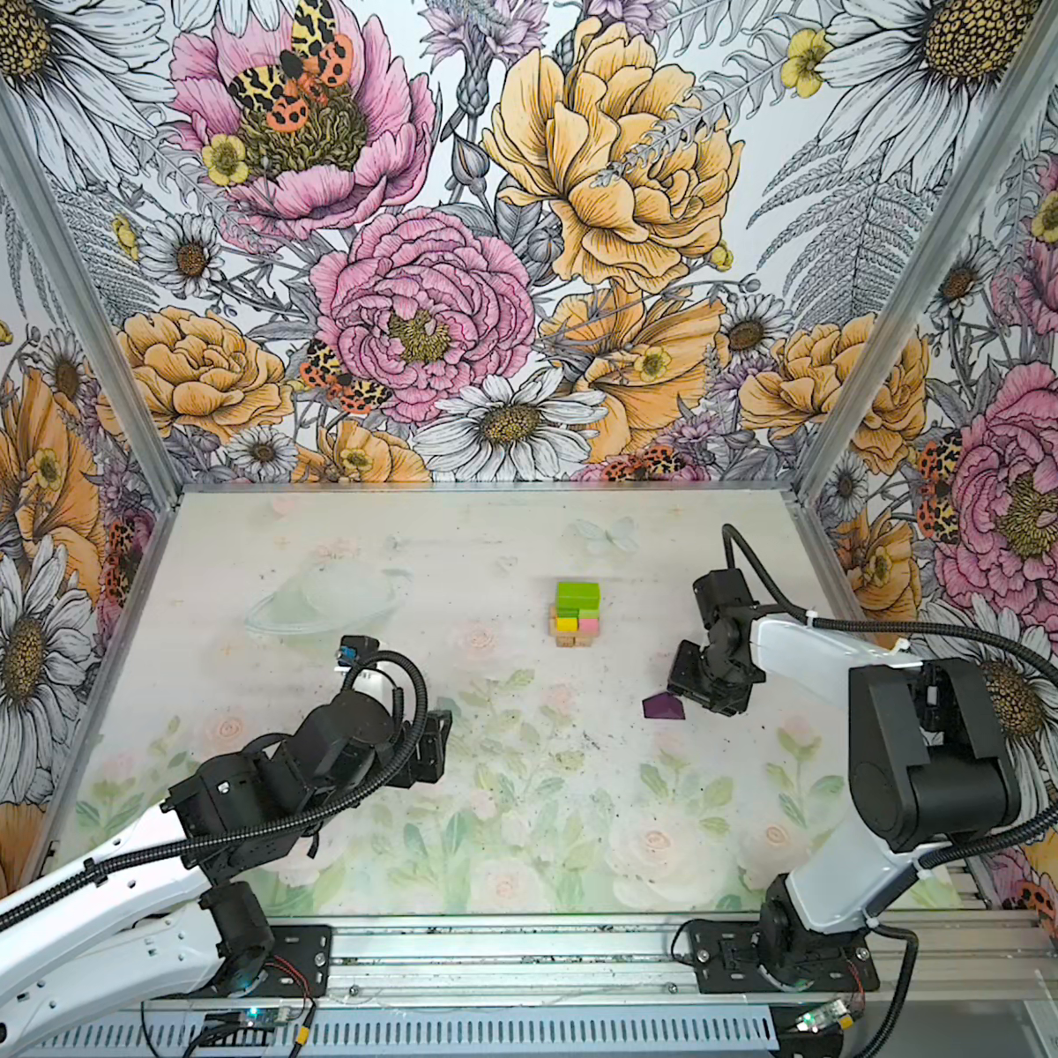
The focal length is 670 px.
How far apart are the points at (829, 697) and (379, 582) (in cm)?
70.0
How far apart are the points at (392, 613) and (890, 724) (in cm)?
71.5
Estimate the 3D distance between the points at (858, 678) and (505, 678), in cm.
54.2
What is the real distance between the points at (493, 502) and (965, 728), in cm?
82.5
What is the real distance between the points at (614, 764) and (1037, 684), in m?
0.502
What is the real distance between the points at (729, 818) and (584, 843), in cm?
19.2
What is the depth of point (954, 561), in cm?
91.3
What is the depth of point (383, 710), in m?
0.574
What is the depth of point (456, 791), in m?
0.882
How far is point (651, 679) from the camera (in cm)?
99.0
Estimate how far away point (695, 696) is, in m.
0.871
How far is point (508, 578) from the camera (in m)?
1.110
